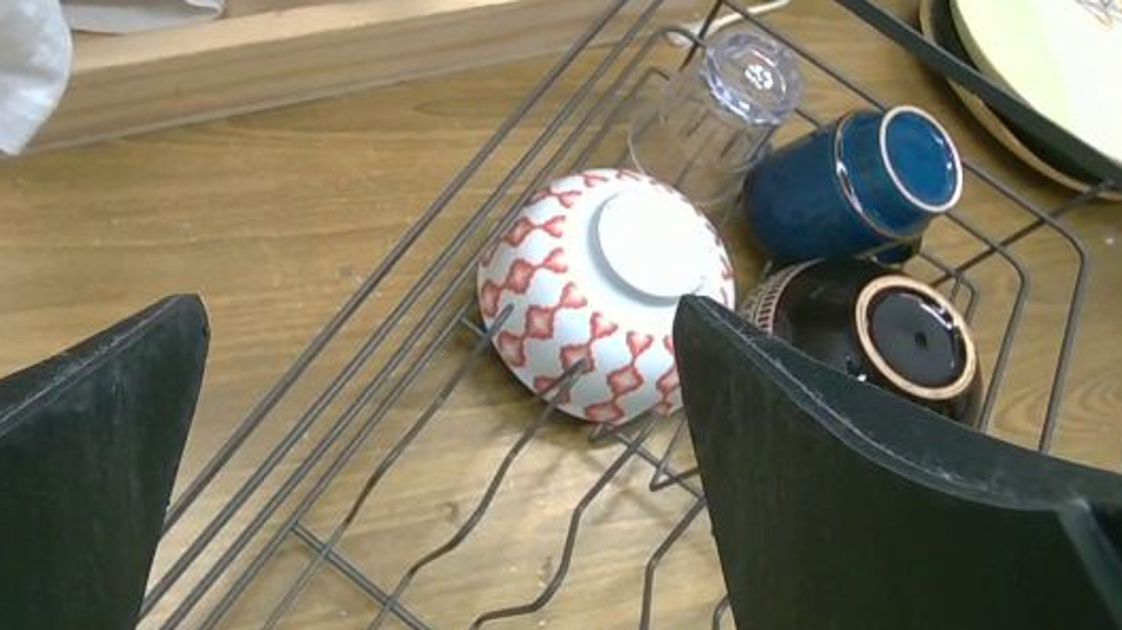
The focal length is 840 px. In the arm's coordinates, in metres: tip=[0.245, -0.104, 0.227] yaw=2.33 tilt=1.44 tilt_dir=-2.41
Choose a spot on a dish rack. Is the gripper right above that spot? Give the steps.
Dish rack: at (348, 565)
Going straight down, the gripper lands at: (336, 540)
Gap right in the image ≈ 0.005 m
Gap up in the image ≈ -0.010 m
Image right, in the arm's axes = (cos(yaw), sin(yaw)) = (cos(2.33), sin(2.33)) = (-0.688, 0.725)
Image up, in the arm's axes = (-sin(yaw), cos(yaw)) = (-0.725, -0.688)
Move = gap right × image right + gap up × image up = 0.005 × (-0.688, 0.725) + (-0.010) × (-0.725, -0.688) = (0.004, 0.011) m
New position = tip + move = (0.245, -0.104) + (0.004, 0.011) = (0.249, -0.093) m
Length of the move = √(0.004² + 0.011²) = 0.012 m
Lined up (within 0.02 m)? 0.012 < 0.02, so yes
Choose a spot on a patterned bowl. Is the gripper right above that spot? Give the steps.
Patterned bowl: at (584, 282)
Going straight down, the gripper lands at: (336, 540)
Gap right in the image ≈ 0.083 m
Gap up in the image ≈ 0.087 m
Image right, in the arm's axes = (cos(yaw), sin(yaw)) = (cos(2.33), sin(2.33)) = (-0.688, 0.725)
Image up, in the arm's axes = (-sin(yaw), cos(yaw)) = (-0.725, -0.688)
Move = gap right × image right + gap up × image up = 0.083 × (-0.688, 0.725) + 0.087 × (-0.725, -0.688) = (-0.120, 0.000) m
New position = tip + move = (0.245, -0.104) + (-0.120, 0.000) = (0.125, -0.104) m
Length of the move = √((-0.120)² + 0.000²) = 0.120 m
Lined up (within 0.02 m)? 0.120 ≥ 0.02, so no
